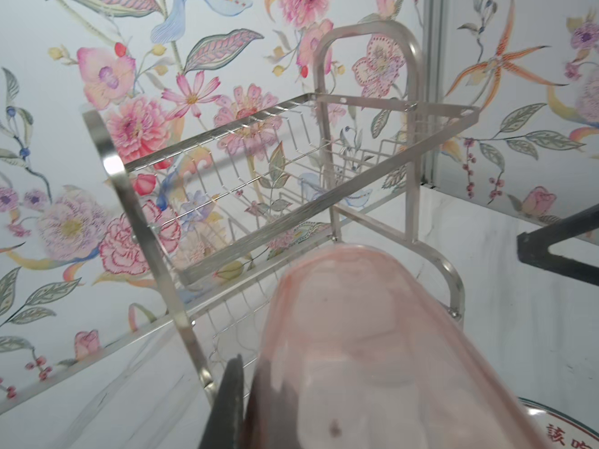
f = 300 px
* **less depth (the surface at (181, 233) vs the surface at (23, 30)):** the surface at (23, 30)
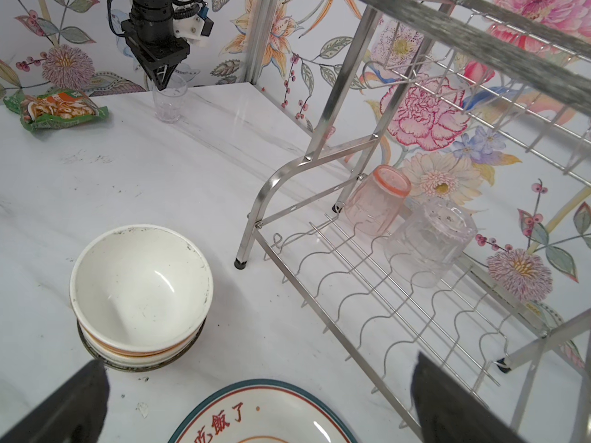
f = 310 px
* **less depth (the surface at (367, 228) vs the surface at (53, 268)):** the surface at (53, 268)
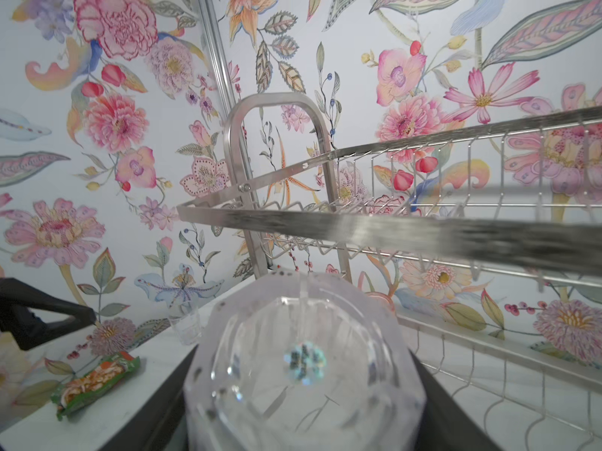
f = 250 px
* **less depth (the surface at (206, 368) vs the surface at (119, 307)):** the surface at (206, 368)
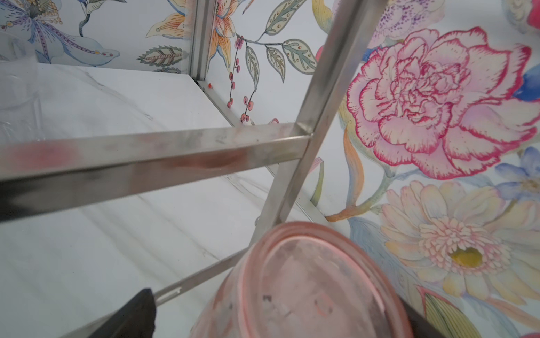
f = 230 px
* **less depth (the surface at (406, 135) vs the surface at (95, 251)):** the surface at (95, 251)
